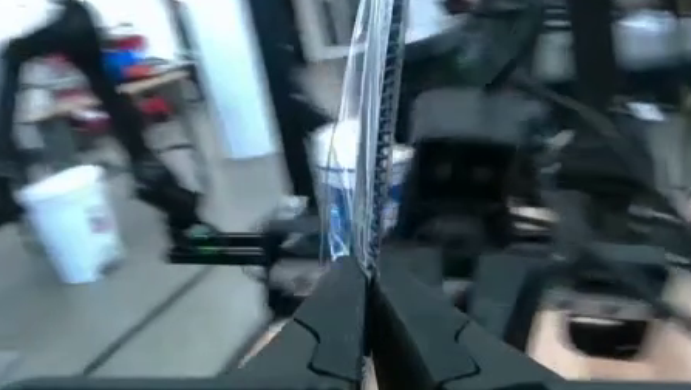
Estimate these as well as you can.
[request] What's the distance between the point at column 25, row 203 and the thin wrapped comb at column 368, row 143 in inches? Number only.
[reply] 123.8
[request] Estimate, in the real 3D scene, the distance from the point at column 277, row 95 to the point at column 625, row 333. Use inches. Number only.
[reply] 18.8
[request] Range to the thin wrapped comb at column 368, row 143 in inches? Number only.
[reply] 4.2
